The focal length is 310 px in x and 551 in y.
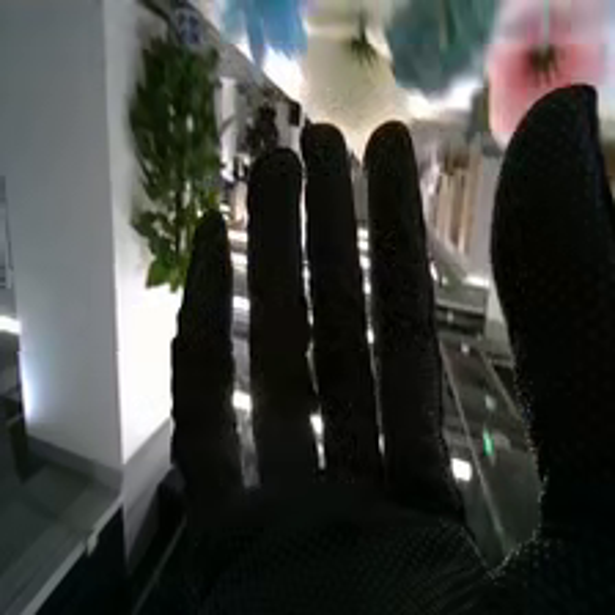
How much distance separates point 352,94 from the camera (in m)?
0.175

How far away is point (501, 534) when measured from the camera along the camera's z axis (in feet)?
9.392

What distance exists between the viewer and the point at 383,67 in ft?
0.560

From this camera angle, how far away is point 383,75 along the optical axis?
17.1 centimetres
